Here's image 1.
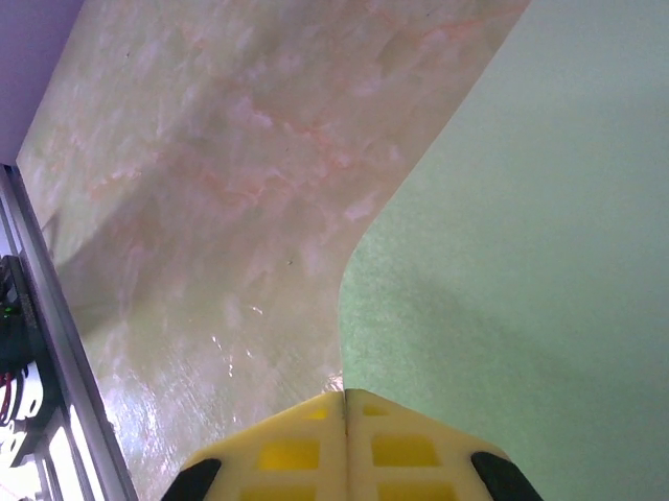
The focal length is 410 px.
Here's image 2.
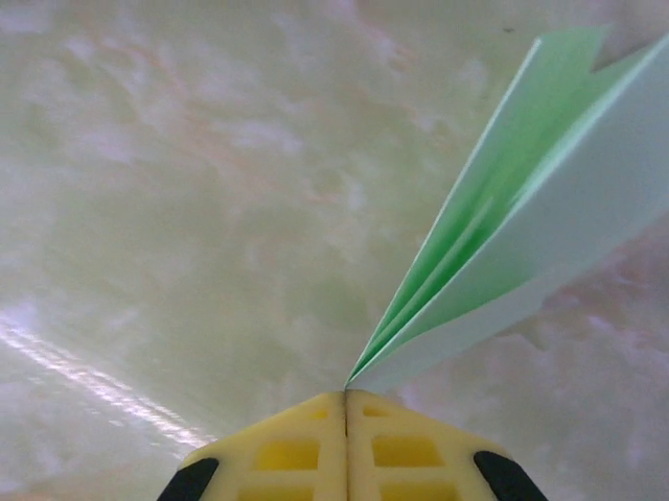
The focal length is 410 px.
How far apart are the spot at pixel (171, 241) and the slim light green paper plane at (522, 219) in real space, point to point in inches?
Roughly 5.6 inches.
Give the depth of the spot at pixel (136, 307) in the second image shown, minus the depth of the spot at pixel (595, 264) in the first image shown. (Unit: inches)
0.9 inches.
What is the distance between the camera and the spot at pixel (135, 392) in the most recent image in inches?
Roughly 5.1 inches.
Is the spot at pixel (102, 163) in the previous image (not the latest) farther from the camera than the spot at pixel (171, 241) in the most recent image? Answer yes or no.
Yes.
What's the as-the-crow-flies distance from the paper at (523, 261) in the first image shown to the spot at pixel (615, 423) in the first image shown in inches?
Roughly 1.8 inches.
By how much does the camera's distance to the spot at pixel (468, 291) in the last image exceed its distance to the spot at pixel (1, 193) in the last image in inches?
Roughly 2.1 inches.
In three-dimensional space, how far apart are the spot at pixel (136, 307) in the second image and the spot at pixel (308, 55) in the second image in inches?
Roughly 3.9 inches.
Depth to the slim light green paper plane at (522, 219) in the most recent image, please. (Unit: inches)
Roughly 6.9 inches.
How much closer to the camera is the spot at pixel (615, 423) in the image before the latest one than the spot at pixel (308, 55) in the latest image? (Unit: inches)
1.6 inches.
